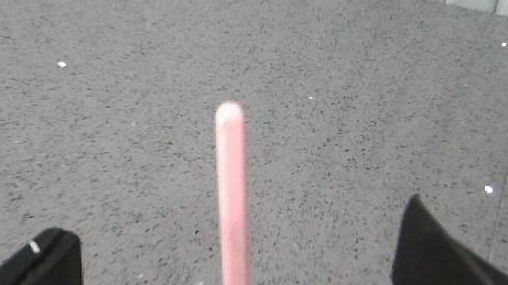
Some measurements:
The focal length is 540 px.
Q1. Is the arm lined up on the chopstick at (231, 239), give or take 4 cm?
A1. yes

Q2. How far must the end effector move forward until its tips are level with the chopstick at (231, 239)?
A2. about 1.4 in

